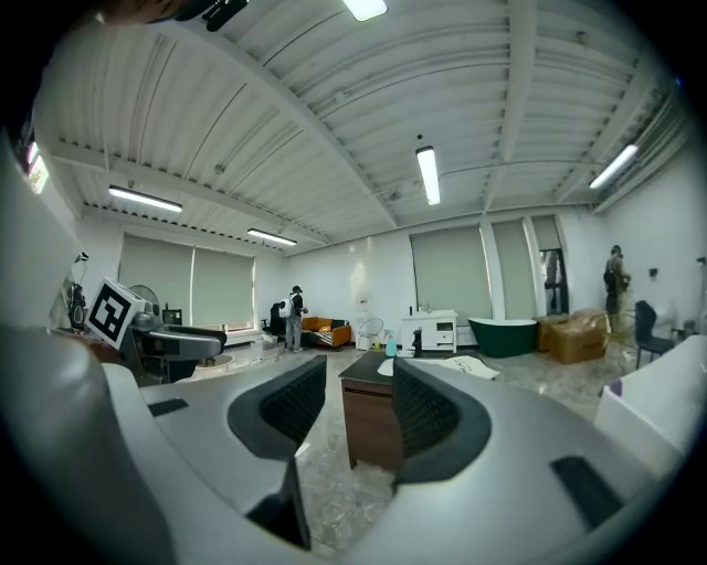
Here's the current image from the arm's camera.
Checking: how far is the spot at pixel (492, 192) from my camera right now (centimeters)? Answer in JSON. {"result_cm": 209}
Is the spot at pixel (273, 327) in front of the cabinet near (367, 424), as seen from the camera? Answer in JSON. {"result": false}
